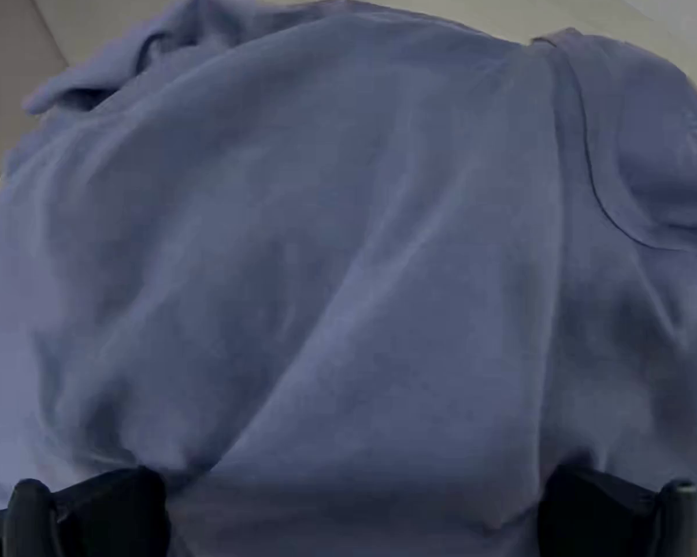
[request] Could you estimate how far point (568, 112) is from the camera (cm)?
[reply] Close to 12.6 cm.
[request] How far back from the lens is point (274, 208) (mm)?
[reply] Point (274, 208) sits about 107 mm away.
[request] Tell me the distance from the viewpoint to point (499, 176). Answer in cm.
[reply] The camera is 10.7 cm from point (499, 176).
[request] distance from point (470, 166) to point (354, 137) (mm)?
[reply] About 44 mm apart.
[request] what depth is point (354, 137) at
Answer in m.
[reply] About 0.117 m.
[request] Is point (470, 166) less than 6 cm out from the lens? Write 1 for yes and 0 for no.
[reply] 0
